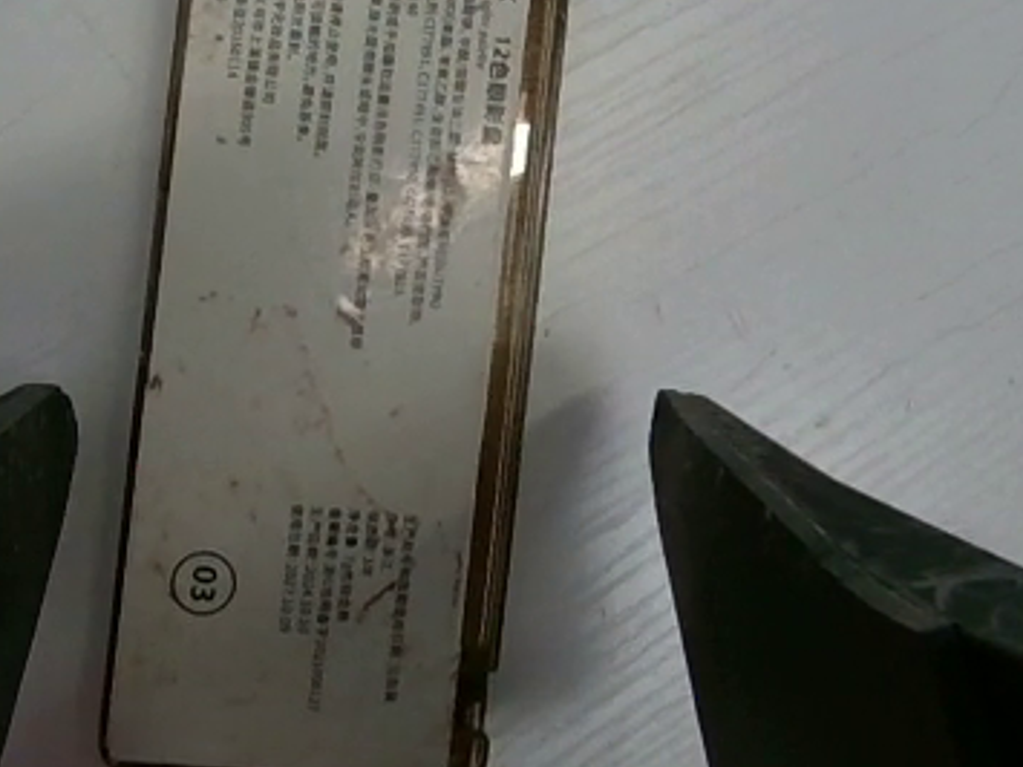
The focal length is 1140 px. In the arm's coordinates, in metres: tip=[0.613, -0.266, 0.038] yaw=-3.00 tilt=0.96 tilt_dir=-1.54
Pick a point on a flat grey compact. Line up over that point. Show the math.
Flat grey compact: at (347, 295)
Spot straight below the gripper: (355, 417)
Gap right in the picture: about -0.001 m
Gap up in the picture: about 0.016 m
Picture right, in the arm's axes = (cos(yaw), sin(yaw)) = (cos(-3.00), sin(-3.00)) = (-0.990, -0.141)
Picture up, in the arm's axes = (-sin(yaw), cos(yaw)) = (0.141, -0.990)
Move = gap right * picture right + gap up * picture up = -0.001 * (-0.990, -0.141) + 0.016 * (0.141, -0.990) = (0.003, -0.016) m
Target = tip + move = (0.613, -0.266) + (0.003, -0.016) = (0.616, -0.282) m
Distance to move = sqrt(0.003^2 + (-0.016)^2) = 0.016 m
Lined up already (within 0.02 m)? 0.016 < 0.02, so yes
